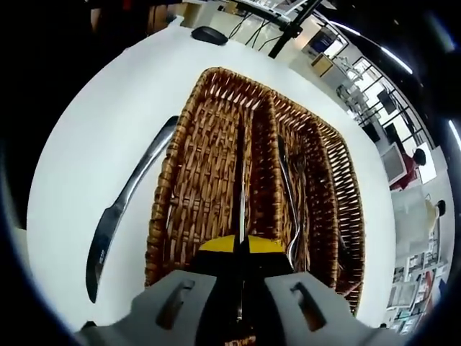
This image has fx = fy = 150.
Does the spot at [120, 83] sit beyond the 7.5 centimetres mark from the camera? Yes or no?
Yes.
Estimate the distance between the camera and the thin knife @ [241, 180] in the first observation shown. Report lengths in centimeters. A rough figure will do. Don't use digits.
Sixteen centimetres.
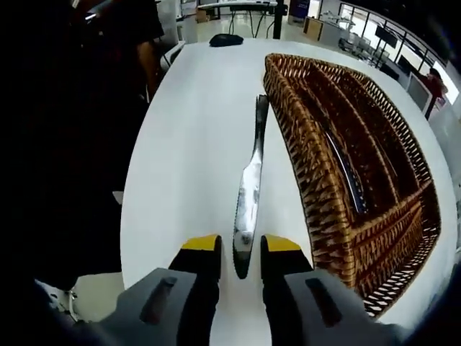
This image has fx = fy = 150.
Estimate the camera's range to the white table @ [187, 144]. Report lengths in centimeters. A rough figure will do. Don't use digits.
Seventeen centimetres.
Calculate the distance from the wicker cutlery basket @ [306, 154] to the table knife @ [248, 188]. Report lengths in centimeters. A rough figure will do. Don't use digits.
Six centimetres.
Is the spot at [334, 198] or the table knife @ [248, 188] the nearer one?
The spot at [334, 198].
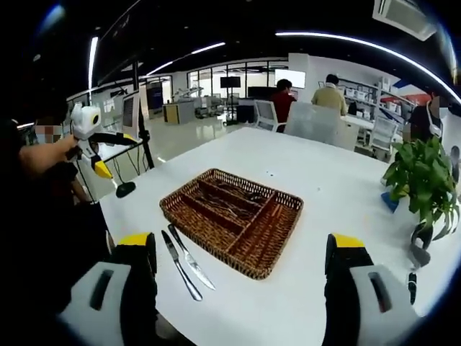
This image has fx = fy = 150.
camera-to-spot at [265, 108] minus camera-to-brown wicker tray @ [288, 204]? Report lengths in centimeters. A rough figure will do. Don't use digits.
One hundred seventy-five centimetres.
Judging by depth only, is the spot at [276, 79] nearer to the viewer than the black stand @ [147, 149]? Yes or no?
No.
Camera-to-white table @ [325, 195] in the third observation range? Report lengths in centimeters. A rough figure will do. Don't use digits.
Forty-eight centimetres.
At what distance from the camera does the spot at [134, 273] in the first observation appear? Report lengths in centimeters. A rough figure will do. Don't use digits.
Eight centimetres.
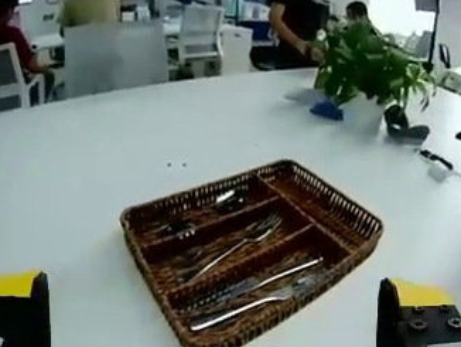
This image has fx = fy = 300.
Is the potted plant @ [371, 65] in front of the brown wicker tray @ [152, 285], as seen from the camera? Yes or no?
No.
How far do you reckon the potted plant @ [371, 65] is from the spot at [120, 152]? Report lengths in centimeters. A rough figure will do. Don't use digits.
Sixty-eight centimetres.
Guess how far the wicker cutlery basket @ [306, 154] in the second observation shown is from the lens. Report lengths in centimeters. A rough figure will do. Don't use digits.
Twelve centimetres.
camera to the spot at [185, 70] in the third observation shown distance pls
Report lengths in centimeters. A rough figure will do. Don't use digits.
Five hundred fifty-eight centimetres.
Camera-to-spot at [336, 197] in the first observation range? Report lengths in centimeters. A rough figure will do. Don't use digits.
Twenty-one centimetres.
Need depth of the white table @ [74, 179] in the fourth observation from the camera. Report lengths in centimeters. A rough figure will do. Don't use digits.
Fifty-eight centimetres.
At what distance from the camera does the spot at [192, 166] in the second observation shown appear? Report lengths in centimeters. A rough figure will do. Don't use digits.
Sixteen centimetres.
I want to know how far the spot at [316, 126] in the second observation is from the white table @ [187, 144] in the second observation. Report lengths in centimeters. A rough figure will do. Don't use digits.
Sixteen centimetres.
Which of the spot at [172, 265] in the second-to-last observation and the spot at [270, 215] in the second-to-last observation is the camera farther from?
The spot at [270, 215] in the second-to-last observation.
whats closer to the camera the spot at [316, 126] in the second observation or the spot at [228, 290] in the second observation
The spot at [228, 290] in the second observation.
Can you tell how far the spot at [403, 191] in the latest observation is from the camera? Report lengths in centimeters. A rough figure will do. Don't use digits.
Sixty centimetres.
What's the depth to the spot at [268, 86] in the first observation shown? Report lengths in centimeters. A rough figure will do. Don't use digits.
Twenty-eight centimetres.
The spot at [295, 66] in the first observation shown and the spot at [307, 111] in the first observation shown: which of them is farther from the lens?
The spot at [295, 66] in the first observation shown.
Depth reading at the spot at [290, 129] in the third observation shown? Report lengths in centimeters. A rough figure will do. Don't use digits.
One hundred eighteen centimetres.
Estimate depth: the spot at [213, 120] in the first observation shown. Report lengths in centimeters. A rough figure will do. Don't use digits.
Seventeen centimetres.
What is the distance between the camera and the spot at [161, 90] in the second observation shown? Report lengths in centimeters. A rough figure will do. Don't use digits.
Twenty-three centimetres.
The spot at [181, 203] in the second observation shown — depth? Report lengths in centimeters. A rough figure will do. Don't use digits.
Fourteen centimetres.
